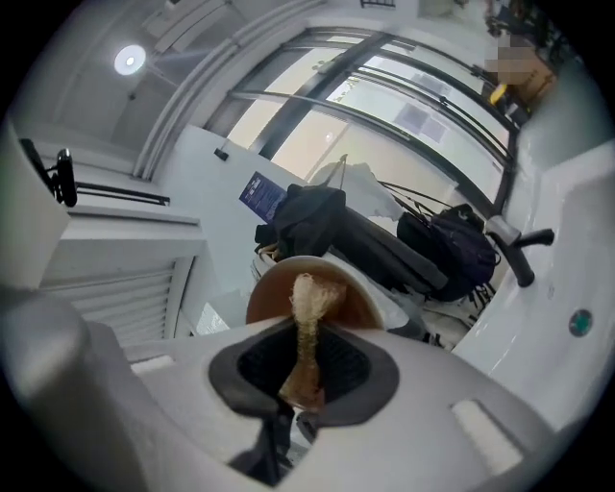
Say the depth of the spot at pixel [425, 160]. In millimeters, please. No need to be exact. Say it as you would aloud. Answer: One thousand fifty-seven millimetres
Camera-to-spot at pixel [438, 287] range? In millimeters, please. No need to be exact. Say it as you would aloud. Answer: Four hundred fifty-three millimetres
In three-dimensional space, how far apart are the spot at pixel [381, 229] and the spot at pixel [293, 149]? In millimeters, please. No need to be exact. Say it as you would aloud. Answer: One thousand four hundred ninety-three millimetres
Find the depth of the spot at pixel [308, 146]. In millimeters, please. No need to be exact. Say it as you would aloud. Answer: One thousand four hundred forty millimetres
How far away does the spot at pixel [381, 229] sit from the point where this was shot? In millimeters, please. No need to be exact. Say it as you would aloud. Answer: Five hundred fifty-one millimetres
